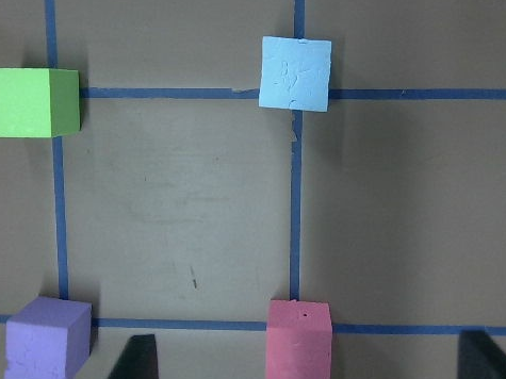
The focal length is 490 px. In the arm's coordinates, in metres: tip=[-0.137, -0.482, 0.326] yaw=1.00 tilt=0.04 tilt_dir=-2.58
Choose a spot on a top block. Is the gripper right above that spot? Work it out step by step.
Top block: pixel (30, 102)
Spot straight below the gripper: (293, 191)
Error right in the image ≈ -0.228 m
Error up in the image ≈ 0.090 m
Image right, in the arm's axes = (cos(yaw), sin(yaw)) = (cos(1.00), sin(1.00)) = (0.540, 0.841)
Image up, in the arm's axes = (-sin(yaw), cos(yaw)) = (-0.841, 0.540)
Move = error right · image right + error up · image up = -0.228 · (0.540, 0.841) + 0.090 · (-0.841, 0.540) = (-0.199, -0.143) m
Goal = tip + move = (-0.137, -0.482) + (-0.199, -0.143) = (-0.336, -0.625) m
Length of the move = √((-0.199)² + (-0.143)²) = 0.245 m
Lined up (within 0.02 m)? 0.245 ≥ 0.02, so no
